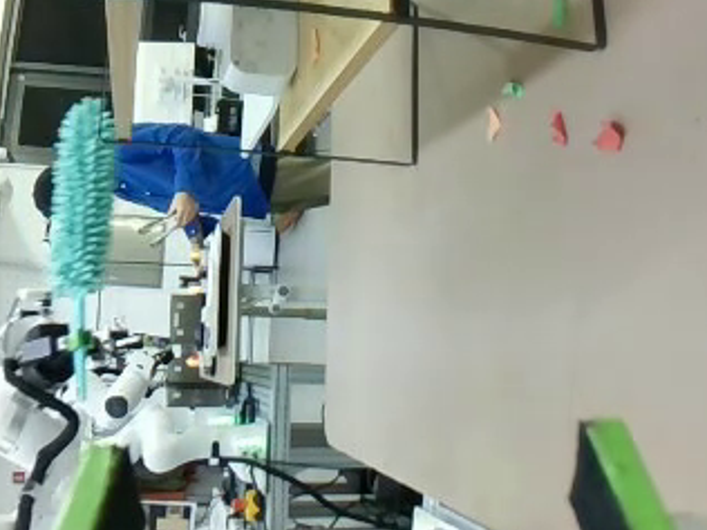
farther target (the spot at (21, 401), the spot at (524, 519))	spot at (21, 401)
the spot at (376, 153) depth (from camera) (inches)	42.4
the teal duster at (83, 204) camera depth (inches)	40.9
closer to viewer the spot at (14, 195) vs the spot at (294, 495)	spot at (294, 495)
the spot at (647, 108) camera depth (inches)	19.2
